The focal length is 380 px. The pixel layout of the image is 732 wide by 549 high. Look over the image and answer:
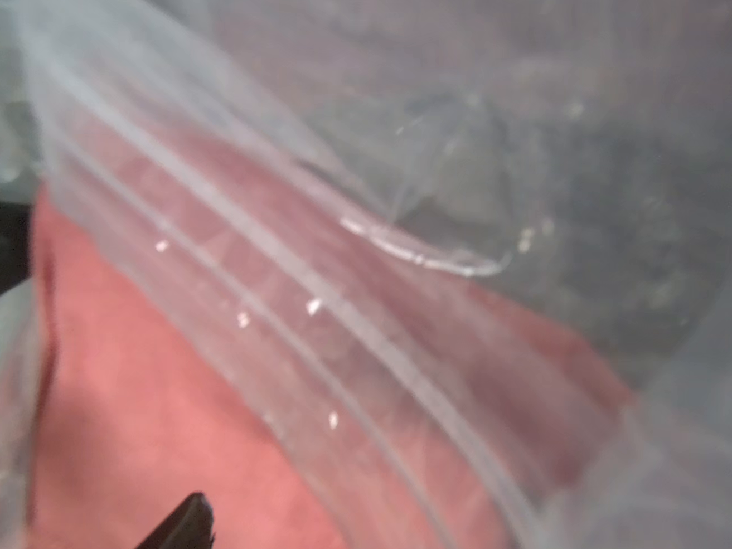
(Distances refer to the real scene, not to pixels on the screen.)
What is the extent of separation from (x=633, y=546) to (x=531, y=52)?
5.56 inches

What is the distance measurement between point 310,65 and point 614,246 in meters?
0.095

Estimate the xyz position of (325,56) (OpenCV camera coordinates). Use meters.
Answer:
(-0.011, -0.054, 0.102)

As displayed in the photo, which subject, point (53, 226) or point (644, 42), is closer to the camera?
point (644, 42)

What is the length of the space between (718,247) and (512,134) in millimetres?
63

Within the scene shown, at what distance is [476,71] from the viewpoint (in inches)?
3.90

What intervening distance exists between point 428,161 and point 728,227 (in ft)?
0.267

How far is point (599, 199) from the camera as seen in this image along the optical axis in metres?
0.101

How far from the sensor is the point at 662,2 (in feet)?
0.298

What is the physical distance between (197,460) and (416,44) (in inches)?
5.35

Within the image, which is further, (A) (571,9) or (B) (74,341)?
(B) (74,341)

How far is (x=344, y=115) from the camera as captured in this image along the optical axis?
104 millimetres

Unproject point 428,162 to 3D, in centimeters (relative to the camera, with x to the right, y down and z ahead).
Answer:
(1.7, -2.8, 10.4)

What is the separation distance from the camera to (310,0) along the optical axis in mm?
100

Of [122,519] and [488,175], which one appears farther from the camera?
[122,519]

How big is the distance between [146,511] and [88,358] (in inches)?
2.12

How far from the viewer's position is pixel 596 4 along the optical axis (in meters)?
0.093

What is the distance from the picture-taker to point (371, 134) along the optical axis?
105mm

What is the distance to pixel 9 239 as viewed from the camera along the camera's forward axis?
0.356ft

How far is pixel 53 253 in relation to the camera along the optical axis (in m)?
0.123

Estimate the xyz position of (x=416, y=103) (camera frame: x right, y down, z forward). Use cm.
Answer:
(1.4, -4.2, 10.2)
